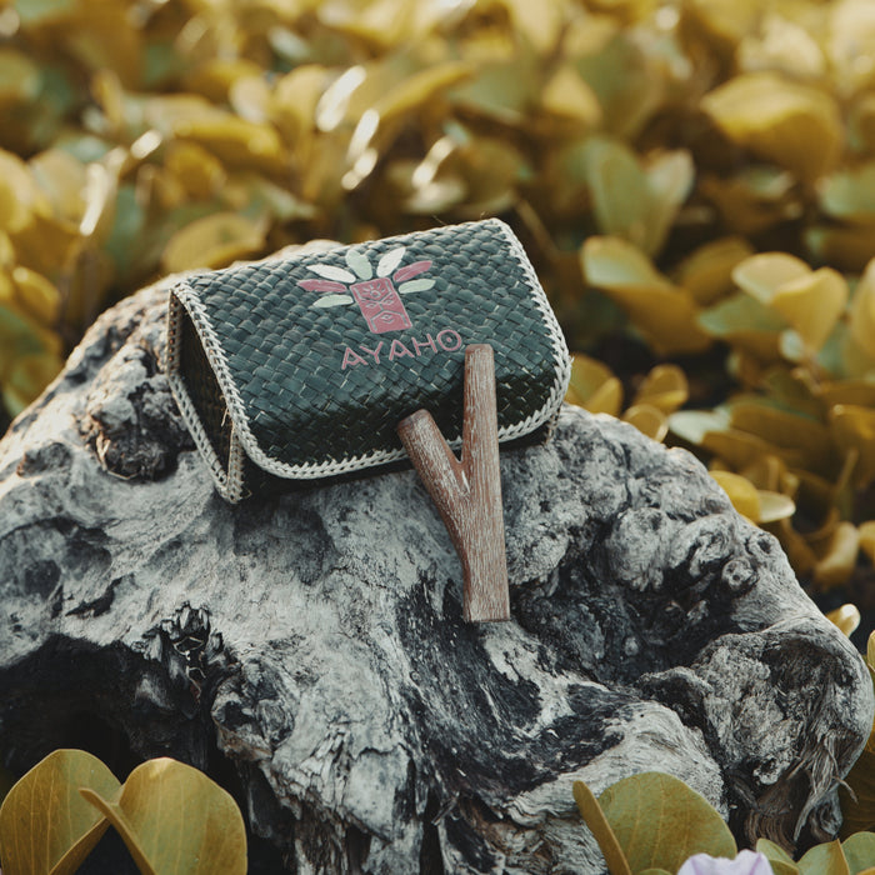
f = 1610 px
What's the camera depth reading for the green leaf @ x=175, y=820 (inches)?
It's 24.1 inches away.

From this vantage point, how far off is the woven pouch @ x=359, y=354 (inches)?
That's 26.0 inches.

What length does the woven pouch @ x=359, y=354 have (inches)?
About 6.3 inches, I think.

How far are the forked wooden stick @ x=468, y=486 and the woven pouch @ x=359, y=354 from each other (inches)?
About 2.8 inches.

